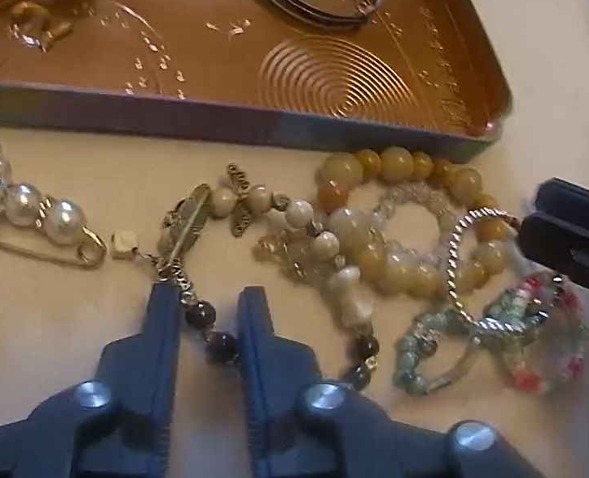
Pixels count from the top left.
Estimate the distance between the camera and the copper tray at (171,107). Looks like 134 mm.
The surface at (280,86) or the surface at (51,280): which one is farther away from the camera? That would be the surface at (280,86).
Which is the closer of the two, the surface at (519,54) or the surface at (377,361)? The surface at (377,361) is closer.
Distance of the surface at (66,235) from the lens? The surface at (66,235) sits about 123 mm away.
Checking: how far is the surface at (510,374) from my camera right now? It's roughly 164 mm from the lens.
